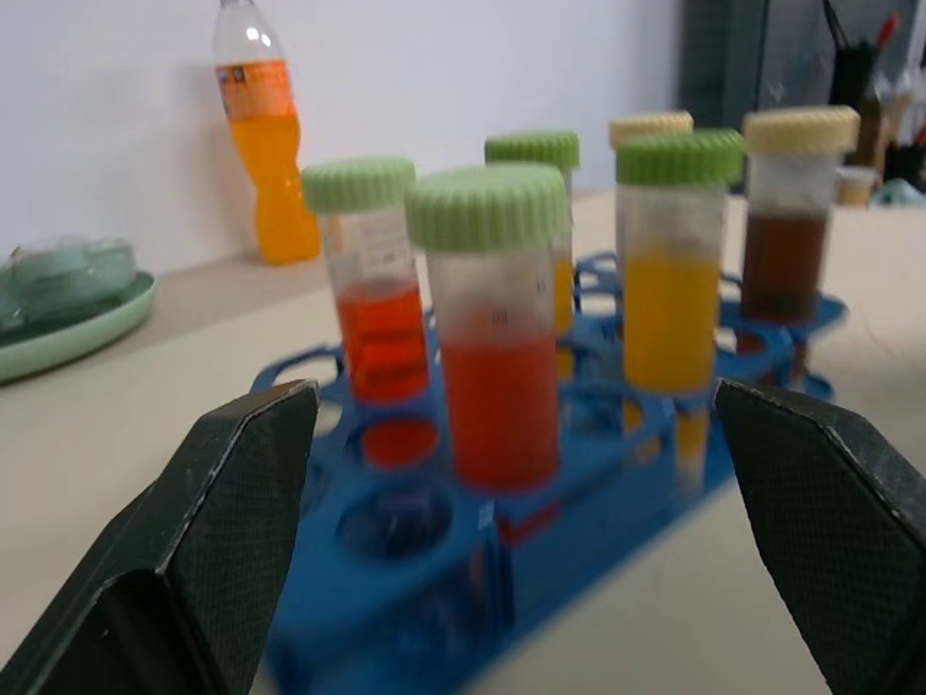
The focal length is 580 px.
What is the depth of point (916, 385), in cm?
25.2
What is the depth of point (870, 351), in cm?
28.5
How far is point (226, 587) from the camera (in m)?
0.064
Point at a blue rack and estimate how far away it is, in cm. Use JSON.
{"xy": [423, 572], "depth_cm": 12.5}
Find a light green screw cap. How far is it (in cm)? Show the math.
Position in the image: (702, 158)
Edges: (618, 157), (742, 157)
Size in the image = 742 - 618 = 124 px
Real size ≈ 3.2 cm
Distance from the camera = focal length × real size / size in the image = 580 × 3.2 / 124 = 15.0 cm
